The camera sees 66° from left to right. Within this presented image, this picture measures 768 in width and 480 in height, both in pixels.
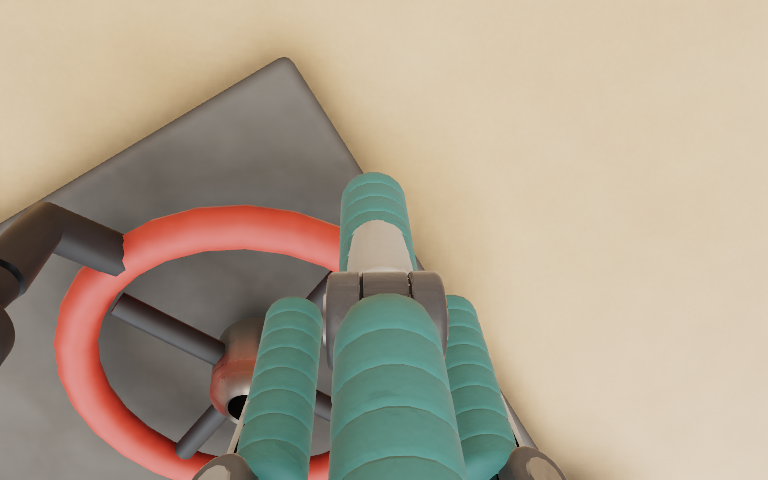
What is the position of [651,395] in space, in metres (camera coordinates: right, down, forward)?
(0.147, 0.085, 0.322)

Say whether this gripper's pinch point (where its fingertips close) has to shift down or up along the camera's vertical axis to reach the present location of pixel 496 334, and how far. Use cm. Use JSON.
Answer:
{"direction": "down", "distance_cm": 3.2}

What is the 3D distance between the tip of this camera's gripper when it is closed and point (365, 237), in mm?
35

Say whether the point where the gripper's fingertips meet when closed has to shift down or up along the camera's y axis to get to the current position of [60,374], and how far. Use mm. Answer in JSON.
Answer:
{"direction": "down", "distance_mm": 39}

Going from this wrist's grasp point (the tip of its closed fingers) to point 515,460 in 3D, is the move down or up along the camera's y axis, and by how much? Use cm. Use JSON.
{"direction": "down", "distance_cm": 2.3}

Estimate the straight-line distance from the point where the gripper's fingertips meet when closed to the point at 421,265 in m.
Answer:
0.127

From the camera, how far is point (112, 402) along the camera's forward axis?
253 millimetres

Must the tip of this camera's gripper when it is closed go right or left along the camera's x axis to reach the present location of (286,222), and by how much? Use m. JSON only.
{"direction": "left", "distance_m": 0.032}

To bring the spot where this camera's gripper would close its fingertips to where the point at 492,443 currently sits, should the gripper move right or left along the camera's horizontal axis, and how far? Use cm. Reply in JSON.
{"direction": "right", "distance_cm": 2.2}

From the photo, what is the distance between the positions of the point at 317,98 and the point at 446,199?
6.9 centimetres

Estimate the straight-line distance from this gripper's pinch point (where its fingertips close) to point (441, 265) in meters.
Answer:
0.143

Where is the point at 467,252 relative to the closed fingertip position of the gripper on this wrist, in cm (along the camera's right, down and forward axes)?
(4.0, -1.0, 13.7)

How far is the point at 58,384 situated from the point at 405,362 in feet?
0.894

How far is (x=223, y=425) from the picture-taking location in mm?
300

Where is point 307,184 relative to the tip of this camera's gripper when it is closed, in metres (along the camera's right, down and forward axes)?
(-0.028, -0.037, 0.098)

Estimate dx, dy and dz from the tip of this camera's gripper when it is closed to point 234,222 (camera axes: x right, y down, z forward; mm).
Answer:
(-50, -22, 73)

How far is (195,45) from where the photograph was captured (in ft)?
0.700

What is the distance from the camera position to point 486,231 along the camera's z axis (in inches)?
10.28

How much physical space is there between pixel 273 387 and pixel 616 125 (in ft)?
0.600

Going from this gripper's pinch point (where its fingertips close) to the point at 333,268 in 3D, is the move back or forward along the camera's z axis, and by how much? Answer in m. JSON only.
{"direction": "forward", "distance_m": 0.085}
